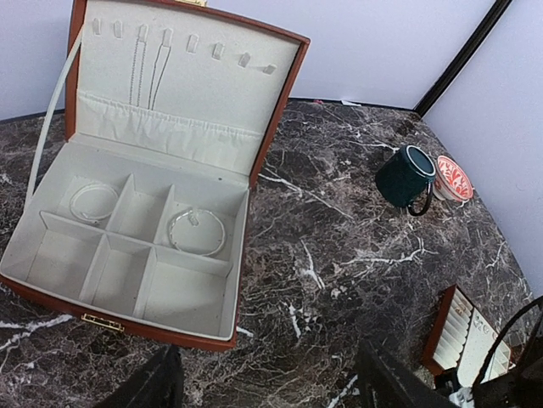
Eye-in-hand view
Along the gripper's pointing direction, the dark green mug at pixel (408,173) lies ahead of the fingertips by 36.7 centimetres.
For alignment with the wooden box at pixel (178,87), the direction of travel is left.
To center on the dark green mug at pixel (408,173), the arm must translate right.
